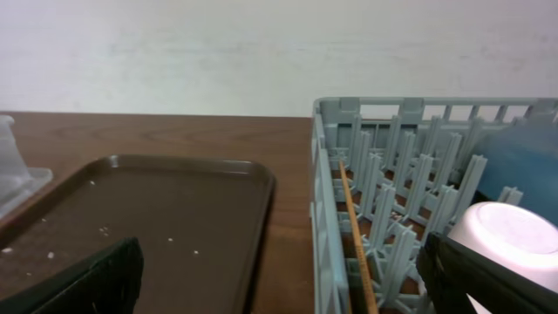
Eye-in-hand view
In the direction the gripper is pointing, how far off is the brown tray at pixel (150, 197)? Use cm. 25.7 centimetres
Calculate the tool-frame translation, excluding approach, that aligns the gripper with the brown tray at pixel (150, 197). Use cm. 17.6 centimetres to the left, 14.3 centimetres down
